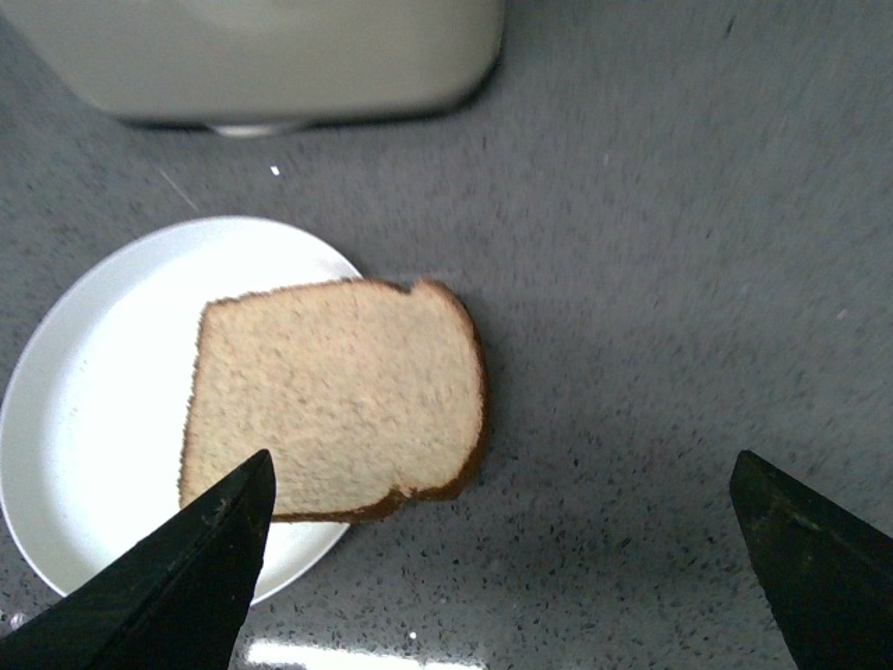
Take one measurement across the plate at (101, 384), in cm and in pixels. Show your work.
Physical size ≈ 17.5 cm
Edge pixels: (14, 539), (261, 220)
Apparent size = √((261 - 14)² + (539 - 220)²) = 403 px
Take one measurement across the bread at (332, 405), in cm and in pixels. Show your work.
Physical size ≈ 10.1 cm
Edge pixels: (332, 282), (332, 519)
Apparent size = 519 - 282 = 237 px
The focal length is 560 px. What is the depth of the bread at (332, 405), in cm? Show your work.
Depth = focal length · physical size / apparent size = 560 · 10.1 / 237 = 23.9 cm
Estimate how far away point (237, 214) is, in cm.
30.4
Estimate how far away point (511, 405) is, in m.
0.252
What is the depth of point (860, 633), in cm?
7.3
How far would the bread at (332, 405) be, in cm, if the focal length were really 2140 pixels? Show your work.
Depth = focal length · physical size / apparent size = 2140 · 10.1 / 237 = 91.2 cm
